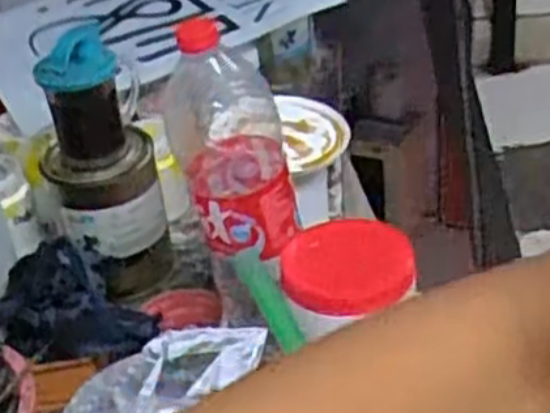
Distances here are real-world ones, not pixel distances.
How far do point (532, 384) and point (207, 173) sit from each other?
503 millimetres

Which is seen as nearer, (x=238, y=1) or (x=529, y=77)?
(x=238, y=1)

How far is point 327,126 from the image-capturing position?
88.6 centimetres

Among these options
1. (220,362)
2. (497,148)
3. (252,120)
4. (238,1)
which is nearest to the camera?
(220,362)

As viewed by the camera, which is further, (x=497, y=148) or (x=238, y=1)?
(x=497, y=148)

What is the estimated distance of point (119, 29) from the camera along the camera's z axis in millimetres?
1129

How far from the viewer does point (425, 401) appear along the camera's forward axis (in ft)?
1.075

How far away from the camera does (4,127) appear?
101.6cm

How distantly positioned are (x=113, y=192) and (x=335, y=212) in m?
0.291

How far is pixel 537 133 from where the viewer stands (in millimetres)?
2589

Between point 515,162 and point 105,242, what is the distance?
199.4 centimetres

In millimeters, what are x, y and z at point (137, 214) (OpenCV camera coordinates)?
(-129, 8, 891)

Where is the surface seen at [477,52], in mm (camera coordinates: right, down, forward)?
(556, -422, 2649)

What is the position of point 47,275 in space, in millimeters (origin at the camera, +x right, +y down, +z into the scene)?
(-191, 58, 797)

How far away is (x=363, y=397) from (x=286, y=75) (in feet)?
3.423

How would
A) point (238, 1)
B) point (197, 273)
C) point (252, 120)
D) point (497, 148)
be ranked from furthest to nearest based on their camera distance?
1. point (497, 148)
2. point (238, 1)
3. point (197, 273)
4. point (252, 120)

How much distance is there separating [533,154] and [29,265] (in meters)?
2.097

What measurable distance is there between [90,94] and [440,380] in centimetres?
56.6

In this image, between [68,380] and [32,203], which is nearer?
[68,380]

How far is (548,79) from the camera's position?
102.47 inches

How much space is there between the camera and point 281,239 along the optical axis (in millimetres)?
751

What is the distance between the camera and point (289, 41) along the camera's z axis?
1238mm

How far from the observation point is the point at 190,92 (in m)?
1.071
